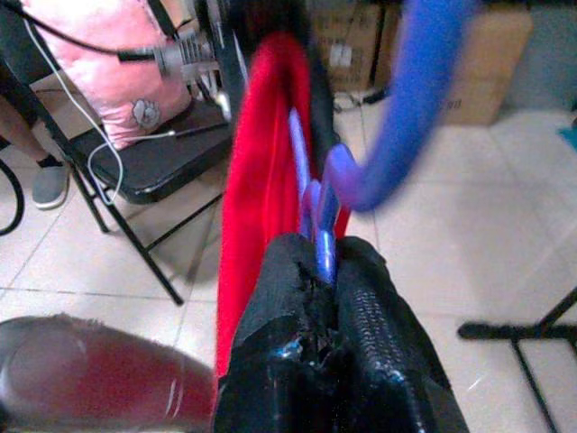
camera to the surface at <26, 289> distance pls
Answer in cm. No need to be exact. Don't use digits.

One hundred twelve centimetres.

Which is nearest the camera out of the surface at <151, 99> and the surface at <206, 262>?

The surface at <151, 99>.

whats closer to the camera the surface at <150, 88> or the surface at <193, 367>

The surface at <193, 367>.

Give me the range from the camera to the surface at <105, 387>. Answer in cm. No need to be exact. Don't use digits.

Thirty centimetres.

